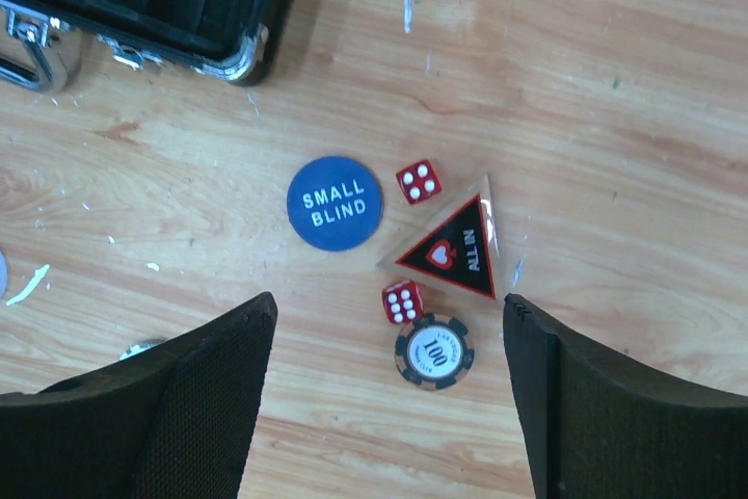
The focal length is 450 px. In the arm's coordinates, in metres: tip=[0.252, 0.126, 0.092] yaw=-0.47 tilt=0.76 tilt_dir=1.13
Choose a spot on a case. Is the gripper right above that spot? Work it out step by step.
Case: pixel (215, 36)
Where the gripper would land: (401, 268)
Error right in the image ≈ -0.077 m
Error up in the image ≈ 0.103 m
Image right, in the arm's axes = (cos(yaw), sin(yaw)) = (cos(-0.47), sin(-0.47)) = (0.892, -0.453)
Image up, in the arm's axes = (-sin(yaw), cos(yaw)) = (0.453, 0.892)
Move = error right × image right + error up × image up = -0.077 × (0.892, -0.453) + 0.103 × (0.453, 0.892) = (-0.022, 0.127) m
Goal = tip + move = (0.252, 0.126) + (-0.022, 0.127) = (0.230, 0.253) m
Distance to move = √((-0.022)² + 0.127²) = 0.129 m
Lined up (within 0.02 m)? 0.129 ≥ 0.02, so no
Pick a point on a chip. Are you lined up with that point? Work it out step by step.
Chip: pixel (432, 350)
Where the gripper would land: (401, 268)
Error right in the image ≈ 0.016 m
Error up in the image ≈ -0.041 m
Image right, in the arm's axes = (cos(yaw), sin(yaw)) = (cos(-0.47), sin(-0.47)) = (0.892, -0.453)
Image up, in the arm's axes = (-sin(yaw), cos(yaw)) = (0.453, 0.892)
Move = error right × image right + error up × image up = 0.016 × (0.892, -0.453) + (-0.041) × (0.453, 0.892) = (-0.004, -0.044) m
Goal = tip + move = (0.252, 0.126) + (-0.004, -0.044) = (0.248, 0.082) m
Distance to move = √((-0.004)² + (-0.044)²) = 0.044 m
Lined up (within 0.02 m)? 0.044 ≥ 0.02, so no
